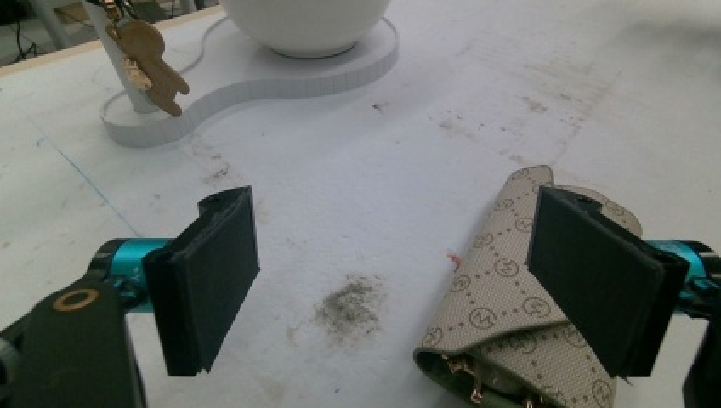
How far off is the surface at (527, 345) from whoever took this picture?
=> 11.9 cm
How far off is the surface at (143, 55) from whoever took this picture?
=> 20.0 cm
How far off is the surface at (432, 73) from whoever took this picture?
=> 30.6 cm
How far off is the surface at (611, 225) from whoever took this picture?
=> 7.9 cm
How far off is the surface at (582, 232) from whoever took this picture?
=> 8.3 cm
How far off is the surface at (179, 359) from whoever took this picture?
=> 7.1 cm
